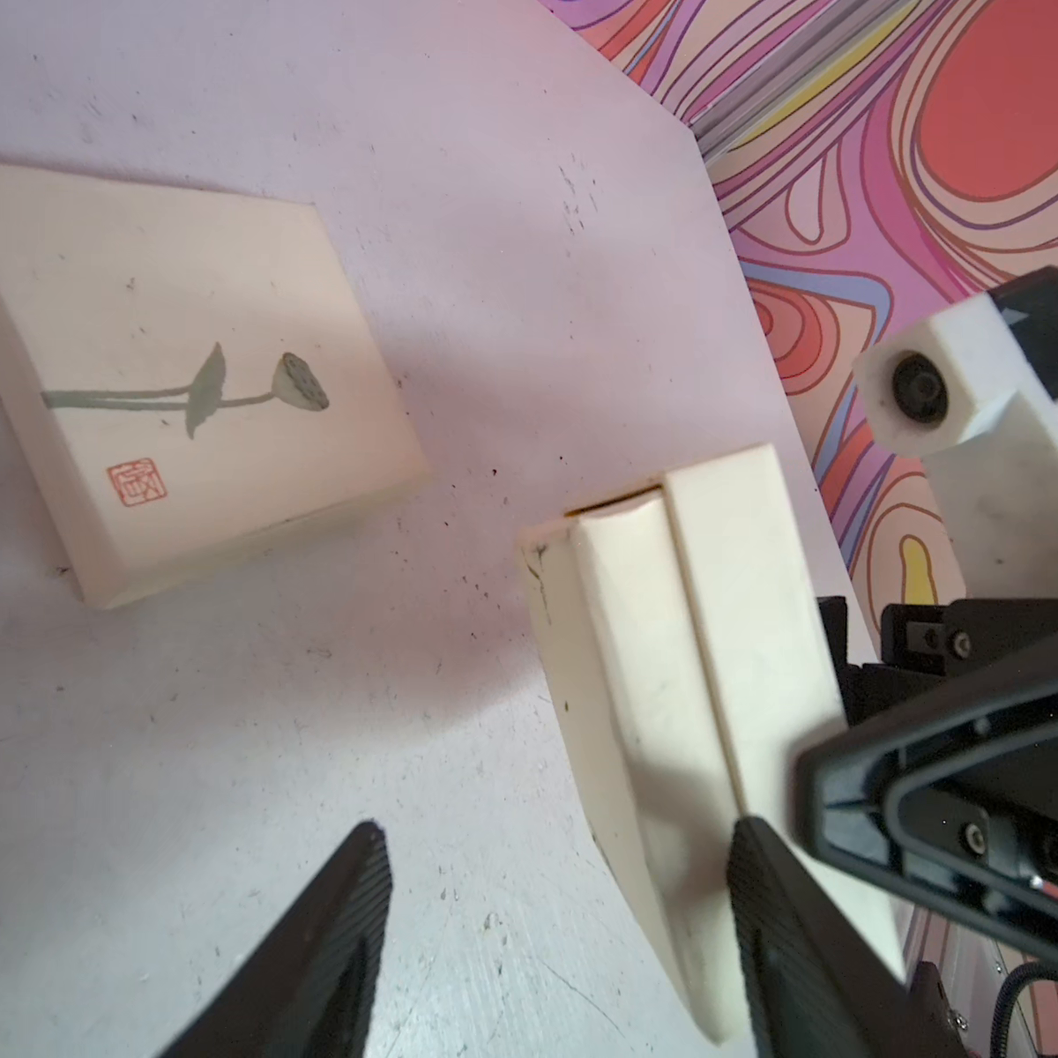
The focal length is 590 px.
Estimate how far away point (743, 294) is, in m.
0.60
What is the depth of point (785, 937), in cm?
7.3
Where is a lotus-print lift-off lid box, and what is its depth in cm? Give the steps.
Pixel: (161, 314)
Edge pixels: (2, 400), (333, 250)
Size in the image = √((333 - 2)² + (400 - 250)²) = 363 px
Actual size ≈ 9.1 cm
Depth = focal length · actual size / size in the image = 590 · 9.1 / 363 = 14.8 cm
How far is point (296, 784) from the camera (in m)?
0.16
